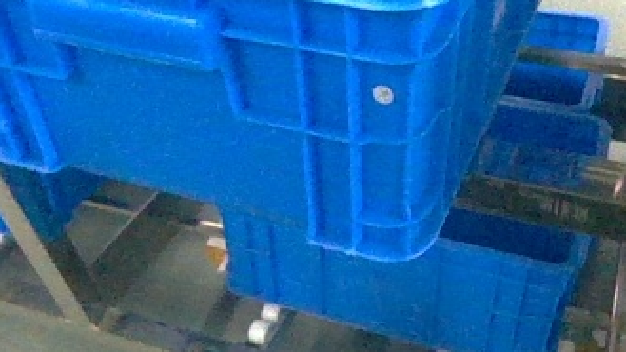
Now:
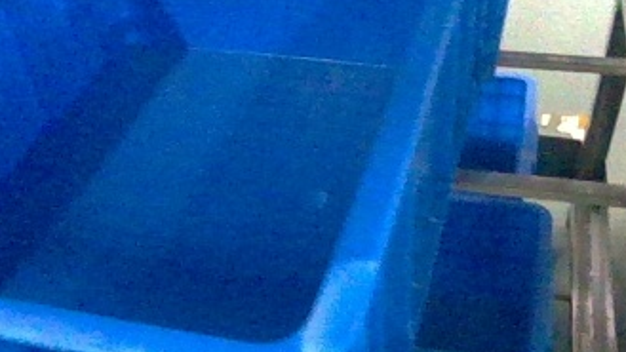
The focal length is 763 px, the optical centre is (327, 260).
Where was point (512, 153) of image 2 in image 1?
[580, 90]
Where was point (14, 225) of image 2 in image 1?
hidden
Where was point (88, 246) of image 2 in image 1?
hidden
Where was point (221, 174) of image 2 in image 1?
hidden
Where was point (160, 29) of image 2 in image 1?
out of view
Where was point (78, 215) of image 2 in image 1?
hidden
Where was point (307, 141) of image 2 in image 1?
out of view
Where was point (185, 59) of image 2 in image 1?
out of view
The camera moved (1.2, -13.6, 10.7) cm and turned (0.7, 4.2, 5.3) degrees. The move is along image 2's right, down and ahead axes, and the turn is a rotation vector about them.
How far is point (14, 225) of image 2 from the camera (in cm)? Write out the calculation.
Match in image 1: hidden, so can't triangulate
Depth by eye ≈ 51.2 cm
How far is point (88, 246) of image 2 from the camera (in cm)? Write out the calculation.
Match in image 1: hidden, so can't triangulate
Depth by eye ≈ 49.9 cm
